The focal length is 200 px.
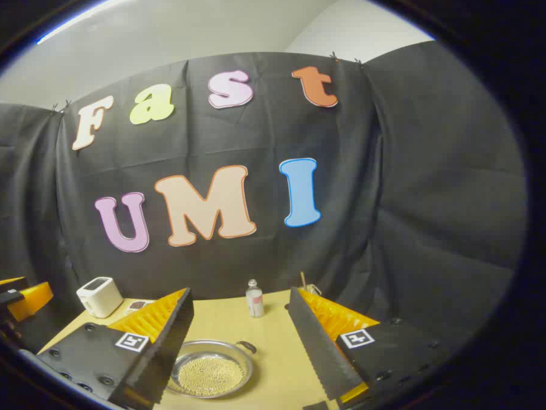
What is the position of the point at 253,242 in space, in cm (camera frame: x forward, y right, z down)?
(79.5, -7.7, 18.0)

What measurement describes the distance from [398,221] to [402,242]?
111 millimetres

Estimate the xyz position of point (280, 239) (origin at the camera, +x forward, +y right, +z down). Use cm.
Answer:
(82.4, 3.5, 16.9)

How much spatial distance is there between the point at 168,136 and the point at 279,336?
956 mm

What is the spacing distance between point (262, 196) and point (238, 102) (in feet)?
1.570

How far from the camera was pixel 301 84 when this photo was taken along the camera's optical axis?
0.775 m

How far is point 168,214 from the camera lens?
692 mm

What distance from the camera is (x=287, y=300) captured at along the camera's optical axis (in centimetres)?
76.3

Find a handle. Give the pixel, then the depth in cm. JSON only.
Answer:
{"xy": [247, 345], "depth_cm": 42.9}

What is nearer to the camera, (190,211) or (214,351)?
(214,351)

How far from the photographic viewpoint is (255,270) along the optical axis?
0.809 m

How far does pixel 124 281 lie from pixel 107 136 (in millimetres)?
784

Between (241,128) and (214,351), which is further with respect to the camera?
(241,128)

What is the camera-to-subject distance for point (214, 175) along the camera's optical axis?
72.8 centimetres

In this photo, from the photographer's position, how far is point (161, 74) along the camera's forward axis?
614 mm

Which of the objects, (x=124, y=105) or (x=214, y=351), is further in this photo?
(x=124, y=105)

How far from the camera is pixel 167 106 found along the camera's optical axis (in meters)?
0.644

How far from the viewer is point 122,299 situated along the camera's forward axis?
2.122ft
